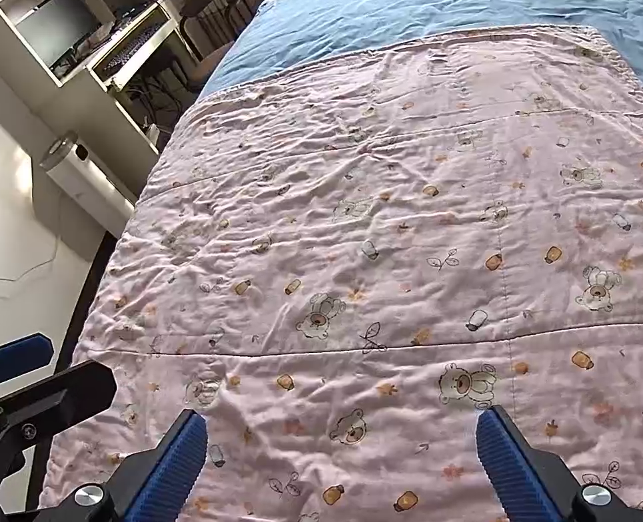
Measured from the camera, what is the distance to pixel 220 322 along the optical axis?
52.1cm

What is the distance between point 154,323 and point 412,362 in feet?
1.242

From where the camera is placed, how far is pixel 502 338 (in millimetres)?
380

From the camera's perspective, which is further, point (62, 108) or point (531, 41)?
point (62, 108)

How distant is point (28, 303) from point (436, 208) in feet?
5.017

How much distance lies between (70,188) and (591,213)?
173.6 centimetres

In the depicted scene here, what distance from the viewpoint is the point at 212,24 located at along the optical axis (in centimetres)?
192.8

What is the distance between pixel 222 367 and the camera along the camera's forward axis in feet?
1.583

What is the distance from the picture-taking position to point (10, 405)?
0.095 m

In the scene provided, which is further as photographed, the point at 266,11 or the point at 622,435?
the point at 266,11

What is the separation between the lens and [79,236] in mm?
1586

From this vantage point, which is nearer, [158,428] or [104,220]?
[158,428]

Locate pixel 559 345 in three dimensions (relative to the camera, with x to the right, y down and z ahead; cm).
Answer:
(23.5, 7.8, 35.0)

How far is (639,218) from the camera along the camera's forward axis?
1.252 feet

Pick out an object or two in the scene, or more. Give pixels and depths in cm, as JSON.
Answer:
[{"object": "desk", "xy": [128, 52], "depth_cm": 145.4}]

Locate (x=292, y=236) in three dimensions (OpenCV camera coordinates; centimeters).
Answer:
(-4.1, -3.5, 56.6)

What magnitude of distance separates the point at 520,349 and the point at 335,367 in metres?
0.196

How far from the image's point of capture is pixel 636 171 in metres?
0.417
